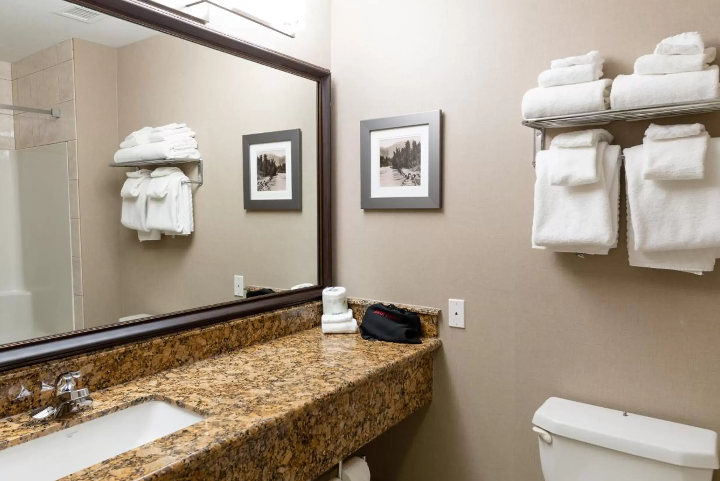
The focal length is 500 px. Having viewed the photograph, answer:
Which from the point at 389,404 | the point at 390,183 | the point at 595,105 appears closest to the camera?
the point at 595,105

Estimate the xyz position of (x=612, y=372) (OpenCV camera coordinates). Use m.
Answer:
(0.85, 0.44, 1.68)

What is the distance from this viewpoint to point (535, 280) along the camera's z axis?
1812mm

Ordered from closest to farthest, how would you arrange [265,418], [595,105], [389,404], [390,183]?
1. [265,418]
2. [595,105]
3. [389,404]
4. [390,183]

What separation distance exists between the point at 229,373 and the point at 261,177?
821mm

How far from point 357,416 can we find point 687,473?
37.3 inches

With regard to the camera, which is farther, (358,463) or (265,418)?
(358,463)

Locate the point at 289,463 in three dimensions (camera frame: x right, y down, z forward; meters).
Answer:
(-0.19, 0.61, 1.36)

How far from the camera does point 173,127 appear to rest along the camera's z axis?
1.68 metres

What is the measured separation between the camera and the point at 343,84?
228 cm

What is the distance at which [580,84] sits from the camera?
1.55 m

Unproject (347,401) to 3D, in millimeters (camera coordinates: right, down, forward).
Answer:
(-40, 508, 1568)

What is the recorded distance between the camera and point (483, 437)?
196 centimetres

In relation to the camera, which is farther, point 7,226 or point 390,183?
point 390,183

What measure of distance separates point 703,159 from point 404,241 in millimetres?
1084

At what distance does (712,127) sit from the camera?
58.2 inches

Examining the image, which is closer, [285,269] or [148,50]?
[148,50]

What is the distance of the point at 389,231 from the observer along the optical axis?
217cm

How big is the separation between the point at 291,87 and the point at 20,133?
110 centimetres

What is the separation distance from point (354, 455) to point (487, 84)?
1709 millimetres

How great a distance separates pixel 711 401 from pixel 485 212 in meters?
0.93

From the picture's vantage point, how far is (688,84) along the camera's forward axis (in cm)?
137

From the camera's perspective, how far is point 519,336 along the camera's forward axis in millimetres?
1859
